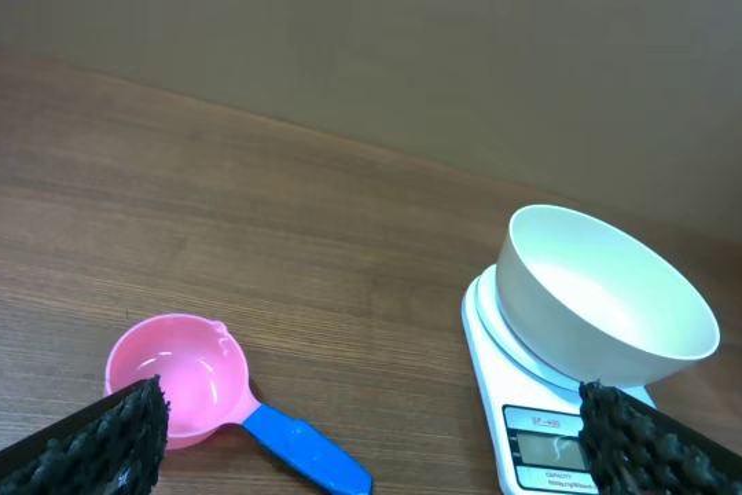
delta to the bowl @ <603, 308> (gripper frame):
Right: 19.7 centimeters, down: 15.0 centimeters, forward: 26.2 centimeters
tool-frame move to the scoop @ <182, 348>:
Left: 12.2 centimeters, down: 10.2 centimeters, forward: 14.6 centimeters
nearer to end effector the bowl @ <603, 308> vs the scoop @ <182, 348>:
The scoop
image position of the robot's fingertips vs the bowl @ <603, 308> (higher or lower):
Lower
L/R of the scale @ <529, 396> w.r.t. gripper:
Right
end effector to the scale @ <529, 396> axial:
17.2 centimeters
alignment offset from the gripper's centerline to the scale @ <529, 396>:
Right: 10.7 centimeters, down: 16.6 centimeters
